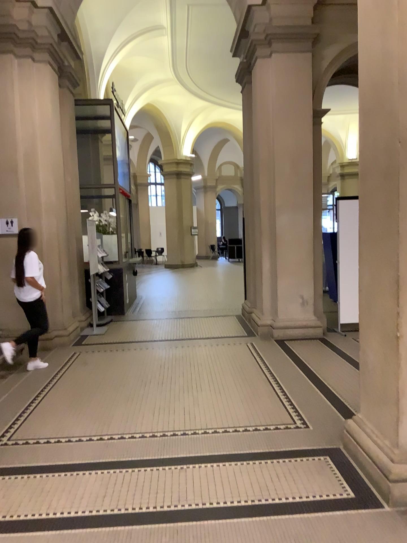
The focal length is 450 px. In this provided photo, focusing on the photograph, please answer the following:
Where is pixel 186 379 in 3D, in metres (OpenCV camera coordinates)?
(-0.18, 1.14, 4.68)

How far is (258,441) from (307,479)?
57cm

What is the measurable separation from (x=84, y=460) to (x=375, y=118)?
2.88 metres

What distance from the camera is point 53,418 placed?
12.6 feet

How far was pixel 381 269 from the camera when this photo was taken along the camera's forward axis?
2693mm

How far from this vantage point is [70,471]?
2.98 metres

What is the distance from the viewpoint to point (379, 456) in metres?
2.64

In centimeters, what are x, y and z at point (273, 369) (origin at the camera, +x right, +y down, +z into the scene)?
(75, 108, 489)

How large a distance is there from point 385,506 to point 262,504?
67 centimetres

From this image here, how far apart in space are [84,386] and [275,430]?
208 cm

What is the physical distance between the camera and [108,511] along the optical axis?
8.30 ft

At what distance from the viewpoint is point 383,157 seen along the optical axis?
2592 millimetres

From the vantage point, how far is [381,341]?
107 inches

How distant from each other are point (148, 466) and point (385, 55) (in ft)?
9.45

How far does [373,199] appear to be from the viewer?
2691 mm

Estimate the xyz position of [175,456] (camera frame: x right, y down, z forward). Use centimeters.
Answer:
(-20, 129, 313)

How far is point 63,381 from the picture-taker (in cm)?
472
